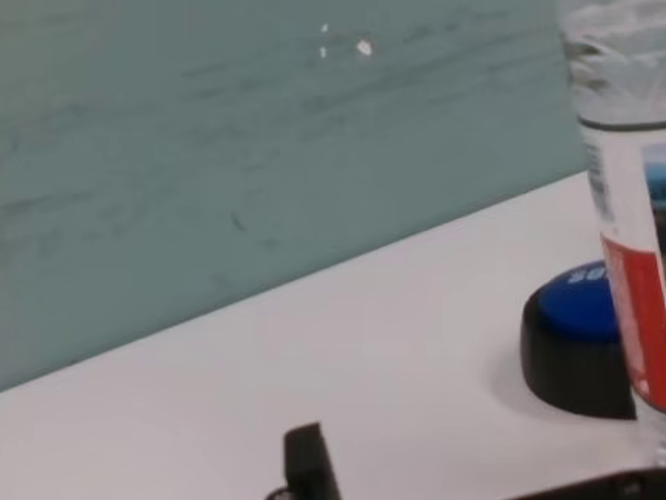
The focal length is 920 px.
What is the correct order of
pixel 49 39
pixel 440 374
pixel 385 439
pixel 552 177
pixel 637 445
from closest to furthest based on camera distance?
pixel 637 445, pixel 385 439, pixel 440 374, pixel 49 39, pixel 552 177

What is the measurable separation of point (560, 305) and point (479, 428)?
5.8 centimetres

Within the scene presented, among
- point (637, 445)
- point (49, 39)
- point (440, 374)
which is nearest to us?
point (637, 445)

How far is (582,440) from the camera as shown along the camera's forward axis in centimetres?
34.4

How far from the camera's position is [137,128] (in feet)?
1.70

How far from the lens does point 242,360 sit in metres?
0.48

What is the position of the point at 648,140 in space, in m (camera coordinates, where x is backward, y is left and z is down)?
(-0.246, -0.082, -0.029)

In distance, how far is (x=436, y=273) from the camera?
1.726 feet

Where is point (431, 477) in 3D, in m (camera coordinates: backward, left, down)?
(-0.344, -0.036, 0.084)

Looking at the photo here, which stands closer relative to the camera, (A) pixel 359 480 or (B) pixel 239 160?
(A) pixel 359 480

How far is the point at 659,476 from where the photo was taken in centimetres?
14.4

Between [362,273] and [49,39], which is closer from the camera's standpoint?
[49,39]

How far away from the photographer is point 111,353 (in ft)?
1.75

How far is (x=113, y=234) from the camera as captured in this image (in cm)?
52.6

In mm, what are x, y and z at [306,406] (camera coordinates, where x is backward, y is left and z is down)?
(-417, 12, 71)

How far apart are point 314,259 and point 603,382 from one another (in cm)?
26.0

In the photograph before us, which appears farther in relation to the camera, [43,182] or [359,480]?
[43,182]

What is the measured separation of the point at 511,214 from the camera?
0.59 meters

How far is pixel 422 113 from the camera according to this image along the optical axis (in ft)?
1.90

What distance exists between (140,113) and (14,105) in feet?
0.22

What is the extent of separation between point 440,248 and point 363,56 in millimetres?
125

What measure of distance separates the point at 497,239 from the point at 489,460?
22.7 cm

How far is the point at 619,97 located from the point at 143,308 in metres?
0.36
